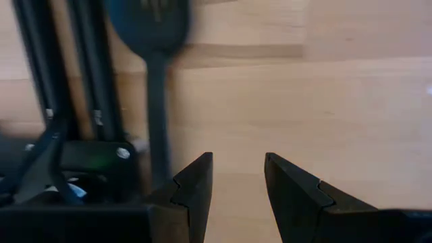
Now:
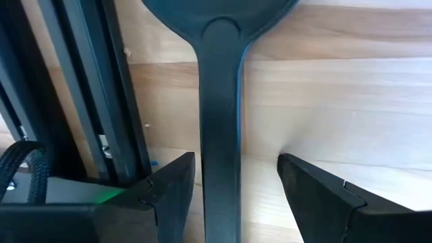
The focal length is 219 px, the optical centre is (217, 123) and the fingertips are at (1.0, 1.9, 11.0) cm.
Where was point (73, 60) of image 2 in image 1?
[88, 74]
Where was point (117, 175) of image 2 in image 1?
[104, 135]
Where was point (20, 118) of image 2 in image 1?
[51, 105]
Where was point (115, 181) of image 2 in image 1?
[102, 139]
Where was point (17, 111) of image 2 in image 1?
[52, 100]
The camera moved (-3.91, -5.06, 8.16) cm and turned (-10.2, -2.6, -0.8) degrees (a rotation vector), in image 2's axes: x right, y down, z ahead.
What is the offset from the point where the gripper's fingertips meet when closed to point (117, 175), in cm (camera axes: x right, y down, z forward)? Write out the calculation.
Same point in image 1: (104, 135)
Lens distortion: small
Without the rotation = (104, 135) rotated by (10.2, 2.6, 0.8) degrees = (116, 95)
Parallax in y = 95 - 175 = -80 px
Pixels from centre = 95 - 123 = -28 px
Depth = (focal length * move down - pixels from centre * move ahead) / parallax = (219 * (-5.06) - (-28) * 8.16) / (-80) = (-1108.14 - (-228.48)) / (-80) = -879.66 / (-80) = 11.0 cm
Right of the camera = (x - centre x) * depth / focal length = (117 - 217) * 11.0 / 219 = -5.0 cm
Down from the camera = (y - centre y) * depth / focal length = (175 - 123) * 11.0 / 219 = 2.6 cm
Offset = (right, down, depth) - fingertips = (-5.0, 2.6, 11.0) - (1.0, 1.9, 11.0) = (-6.0, 0.7, 0.0) cm
Is that point where the fingertips would close? no
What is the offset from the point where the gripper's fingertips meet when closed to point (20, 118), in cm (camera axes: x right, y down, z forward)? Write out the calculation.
Same point in image 1: (51, 105)
Lens distortion: small
Without the rotation = (51, 105) rotated by (10.2, 2.6, 0.8) degrees = (62, 64)
Parallax in y = 64 - 118 = -54 px
Pixels from centre = 64 - 123 = -59 px
Depth = (focal length * move down - pixels from centre * move ahead) / parallax = (219 * (-5.06) - (-59) * 8.16) / (-54) = (-1108.14 - (-481.44)) / (-54) = -626.7 / (-54) = 11.6 cm
Right of the camera ≈ -10.6 cm
Down from the camera ≈ -0.3 cm
Offset = (right, down, depth) - fingertips = (-10.6, -0.3, 11.6) - (1.0, 1.9, 11.0) = (-11.6, -2.2, 0.6) cm
Is that point where the fingertips would close? no
